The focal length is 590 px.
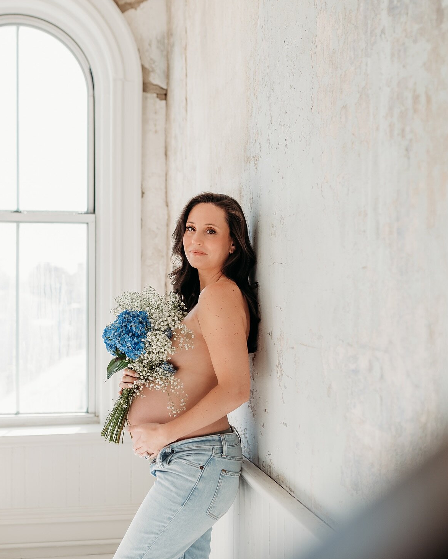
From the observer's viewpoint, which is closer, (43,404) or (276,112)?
(276,112)

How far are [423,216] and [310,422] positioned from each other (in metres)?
0.68

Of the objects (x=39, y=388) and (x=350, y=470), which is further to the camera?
(x=39, y=388)

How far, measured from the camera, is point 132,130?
3.53 m

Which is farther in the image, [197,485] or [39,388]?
[39,388]

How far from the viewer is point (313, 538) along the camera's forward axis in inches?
49.3

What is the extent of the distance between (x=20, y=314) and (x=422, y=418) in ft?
10.1

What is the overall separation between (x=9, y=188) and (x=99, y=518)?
2.05 meters

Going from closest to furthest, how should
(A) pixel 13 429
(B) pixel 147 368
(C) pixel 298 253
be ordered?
(C) pixel 298 253, (B) pixel 147 368, (A) pixel 13 429

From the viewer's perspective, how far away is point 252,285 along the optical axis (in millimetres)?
1946

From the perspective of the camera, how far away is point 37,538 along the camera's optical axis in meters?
3.29

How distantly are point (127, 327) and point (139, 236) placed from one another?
5.61 feet

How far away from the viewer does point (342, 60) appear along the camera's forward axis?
4.17ft

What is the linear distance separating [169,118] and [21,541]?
8.55 ft

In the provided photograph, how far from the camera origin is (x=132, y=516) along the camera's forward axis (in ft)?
11.1

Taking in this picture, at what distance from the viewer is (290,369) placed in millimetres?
1595

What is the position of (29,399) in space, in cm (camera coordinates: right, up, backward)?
(-120, -74, -360)

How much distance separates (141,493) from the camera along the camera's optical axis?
3416 millimetres

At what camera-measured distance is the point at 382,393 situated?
3.56ft

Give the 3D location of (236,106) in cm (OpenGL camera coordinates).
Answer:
(5, 62, -213)

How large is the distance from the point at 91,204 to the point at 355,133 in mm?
2702

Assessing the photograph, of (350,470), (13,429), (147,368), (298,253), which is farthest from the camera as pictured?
(13,429)

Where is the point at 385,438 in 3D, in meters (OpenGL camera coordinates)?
(0.29, -0.29, -1.07)
